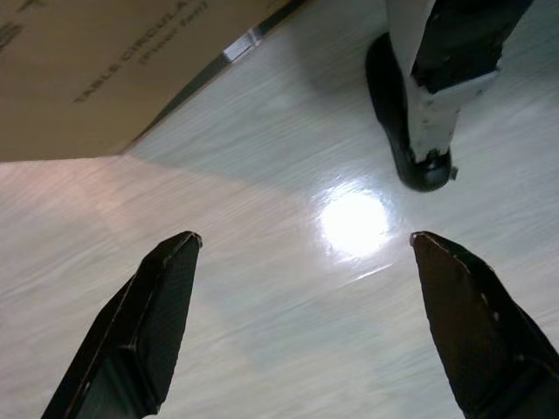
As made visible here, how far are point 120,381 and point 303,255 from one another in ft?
1.486

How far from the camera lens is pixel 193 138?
18.37 inches

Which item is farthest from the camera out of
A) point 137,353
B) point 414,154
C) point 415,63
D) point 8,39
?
point 414,154

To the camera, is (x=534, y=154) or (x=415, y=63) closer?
(x=415, y=63)

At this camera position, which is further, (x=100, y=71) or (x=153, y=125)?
(x=153, y=125)

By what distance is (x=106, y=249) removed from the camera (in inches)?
20.32

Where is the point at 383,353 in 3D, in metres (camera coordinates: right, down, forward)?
(0.155, 0.225, 0.544)

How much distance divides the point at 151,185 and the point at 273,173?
17.1 cm

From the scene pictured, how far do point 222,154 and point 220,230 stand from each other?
0.107 meters

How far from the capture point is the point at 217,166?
1.563ft

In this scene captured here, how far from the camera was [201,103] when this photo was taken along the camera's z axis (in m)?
0.455

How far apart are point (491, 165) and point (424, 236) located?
0.415 metres

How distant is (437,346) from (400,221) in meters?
0.419

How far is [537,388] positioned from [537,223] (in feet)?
1.614

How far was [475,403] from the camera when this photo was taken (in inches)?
2.97

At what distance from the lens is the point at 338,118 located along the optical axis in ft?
1.524

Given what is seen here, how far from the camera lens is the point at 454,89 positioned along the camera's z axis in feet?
0.811

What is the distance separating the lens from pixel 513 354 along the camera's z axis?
65 millimetres

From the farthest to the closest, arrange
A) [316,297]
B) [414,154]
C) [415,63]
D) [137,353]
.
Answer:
[316,297], [414,154], [415,63], [137,353]

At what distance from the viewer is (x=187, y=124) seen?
0.462 m

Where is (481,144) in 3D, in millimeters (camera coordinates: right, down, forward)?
(250, -80, 442)

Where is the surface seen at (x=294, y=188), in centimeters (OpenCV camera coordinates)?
(1.6, -2.6, 48.9)

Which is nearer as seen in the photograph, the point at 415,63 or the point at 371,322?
the point at 415,63
